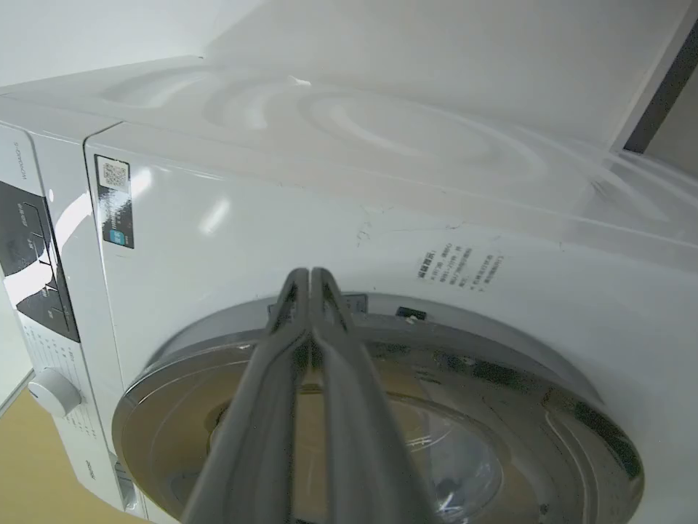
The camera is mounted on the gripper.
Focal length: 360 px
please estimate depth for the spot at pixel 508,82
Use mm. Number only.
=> 628
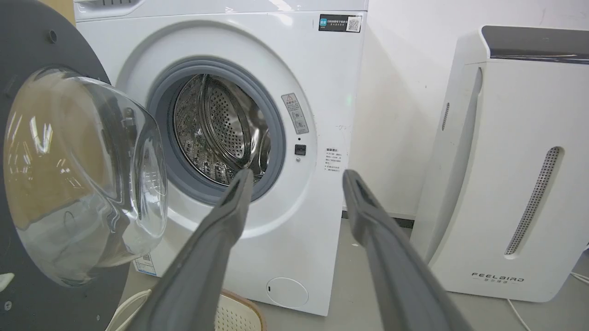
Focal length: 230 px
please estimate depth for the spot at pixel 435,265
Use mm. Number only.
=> 656
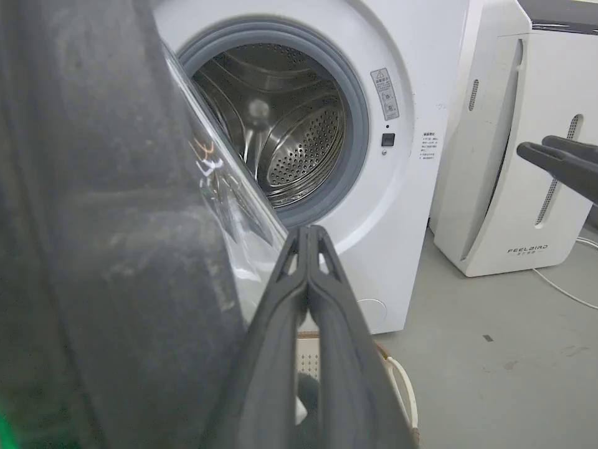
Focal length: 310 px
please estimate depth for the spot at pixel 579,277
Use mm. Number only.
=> 902
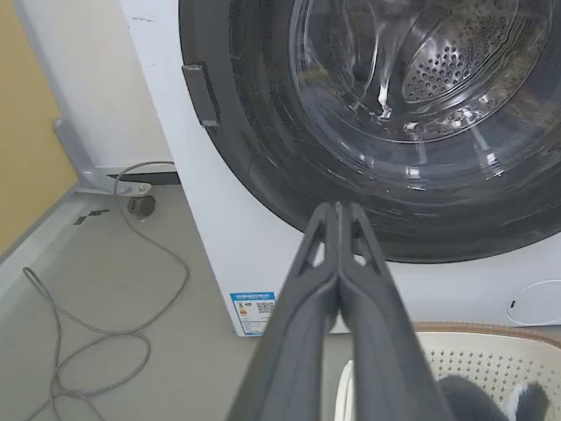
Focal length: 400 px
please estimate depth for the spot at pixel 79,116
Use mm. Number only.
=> 1092
